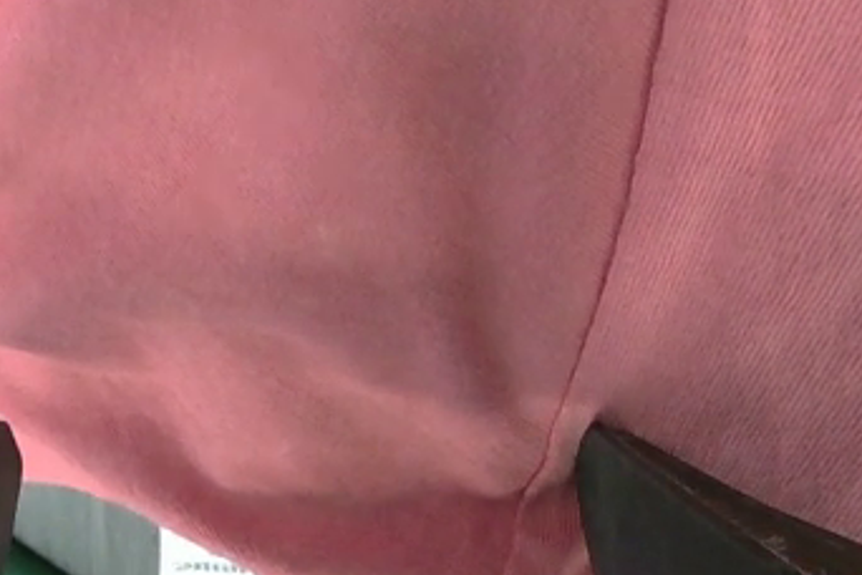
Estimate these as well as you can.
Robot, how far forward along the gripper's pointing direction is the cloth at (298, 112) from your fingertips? Approx. 2.2 centimeters
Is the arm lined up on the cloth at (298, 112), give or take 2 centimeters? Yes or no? No
